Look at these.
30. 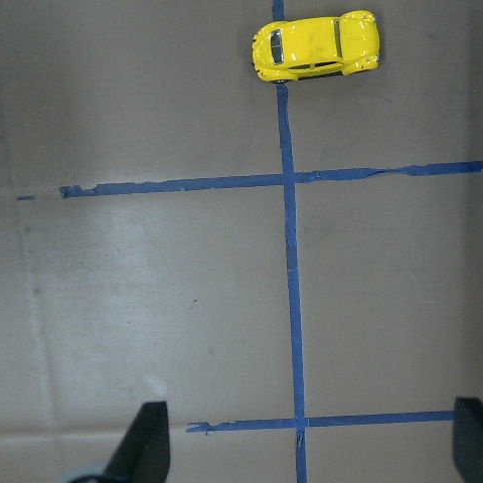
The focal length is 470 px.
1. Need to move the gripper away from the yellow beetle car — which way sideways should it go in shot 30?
left
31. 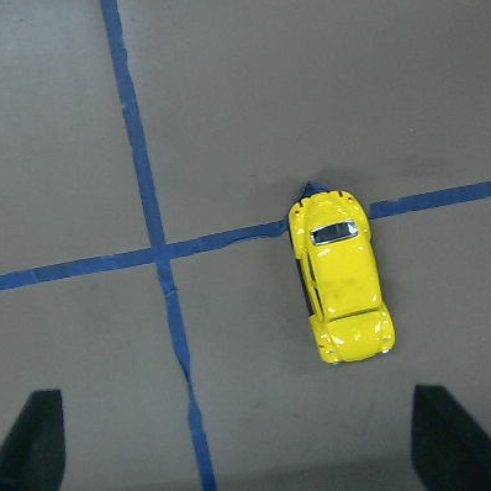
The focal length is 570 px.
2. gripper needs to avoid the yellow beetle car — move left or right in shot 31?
left
